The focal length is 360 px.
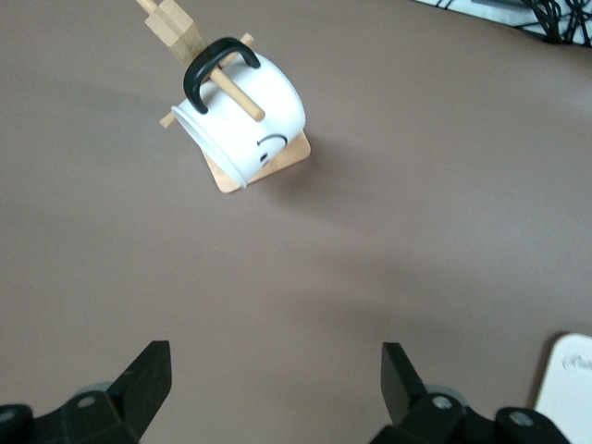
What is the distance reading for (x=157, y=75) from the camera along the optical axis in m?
0.58

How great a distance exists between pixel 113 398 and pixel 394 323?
1.756ft

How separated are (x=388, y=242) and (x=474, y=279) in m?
0.15

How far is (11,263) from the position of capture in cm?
59.6

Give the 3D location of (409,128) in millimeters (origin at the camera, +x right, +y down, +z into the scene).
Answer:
(178, -158, 576)

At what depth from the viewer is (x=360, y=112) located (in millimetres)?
577

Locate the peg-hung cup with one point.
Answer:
(242, 112)

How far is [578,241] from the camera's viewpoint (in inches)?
22.80

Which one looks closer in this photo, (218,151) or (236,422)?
(218,151)

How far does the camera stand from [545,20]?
52.5cm

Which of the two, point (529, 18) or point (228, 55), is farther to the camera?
point (529, 18)

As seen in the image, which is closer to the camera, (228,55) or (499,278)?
(228,55)

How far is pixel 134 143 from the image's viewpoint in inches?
23.06

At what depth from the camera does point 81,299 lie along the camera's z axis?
23.49 inches

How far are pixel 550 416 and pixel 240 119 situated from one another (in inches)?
26.90

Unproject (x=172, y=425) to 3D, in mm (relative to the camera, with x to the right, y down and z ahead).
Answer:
(-214, 338, 601)

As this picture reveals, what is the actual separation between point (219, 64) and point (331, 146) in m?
0.32

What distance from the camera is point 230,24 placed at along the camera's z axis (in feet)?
1.88
